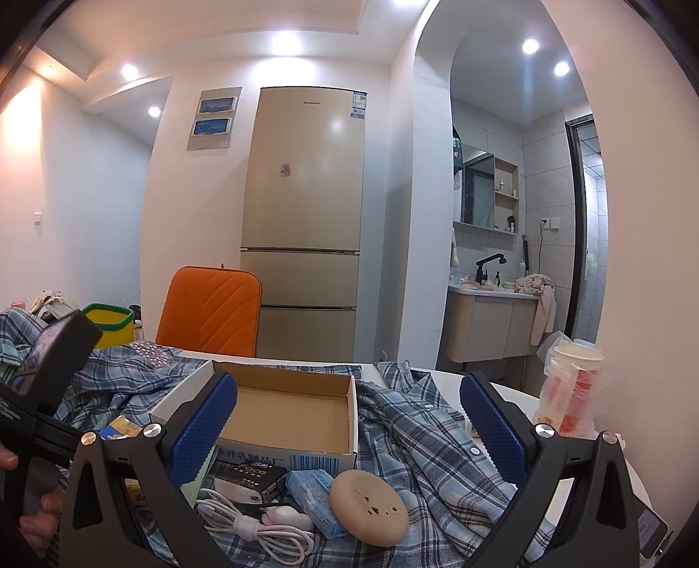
Is pixel column 285, row 439 in excess of 2 ft from the lens? Return JSON. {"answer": false}
Estimate depth: pixel column 460, row 209. Report lengths in feet. Return JSON. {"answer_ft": 5.6}
What's the distance from my viewpoint to pixel column 412, row 133, in feet? Return JSON. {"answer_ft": 3.9}
Measure the straight-line distance from pixel column 460, row 209 to pixel column 395, row 164. Report lengths in feet. Return JSON. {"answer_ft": 1.9}
